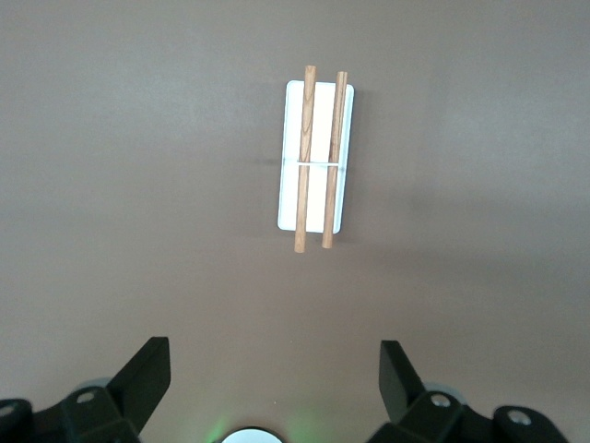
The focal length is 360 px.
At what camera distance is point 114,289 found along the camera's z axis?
2.148ft

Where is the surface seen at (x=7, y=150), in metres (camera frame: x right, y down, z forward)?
(-0.493, -0.127, 0.603)

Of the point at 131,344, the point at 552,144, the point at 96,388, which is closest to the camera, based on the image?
the point at 96,388

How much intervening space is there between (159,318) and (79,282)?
6.31 inches

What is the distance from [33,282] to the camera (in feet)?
2.154

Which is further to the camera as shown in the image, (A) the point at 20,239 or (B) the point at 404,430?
(A) the point at 20,239

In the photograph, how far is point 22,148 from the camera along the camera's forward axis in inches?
23.67

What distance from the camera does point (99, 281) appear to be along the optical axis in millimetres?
653

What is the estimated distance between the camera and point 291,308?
654 millimetres

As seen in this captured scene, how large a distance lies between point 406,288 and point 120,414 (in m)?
0.587

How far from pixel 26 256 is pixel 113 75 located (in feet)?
1.198

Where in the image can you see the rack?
[314, 156]

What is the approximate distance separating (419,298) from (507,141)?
30.1 cm

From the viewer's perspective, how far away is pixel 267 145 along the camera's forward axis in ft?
1.935

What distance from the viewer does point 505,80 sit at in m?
0.557

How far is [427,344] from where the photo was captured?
2.170 feet

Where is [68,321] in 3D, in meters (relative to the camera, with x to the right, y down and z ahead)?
(-0.435, 0.182, 0.672)

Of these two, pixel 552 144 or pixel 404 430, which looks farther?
pixel 552 144
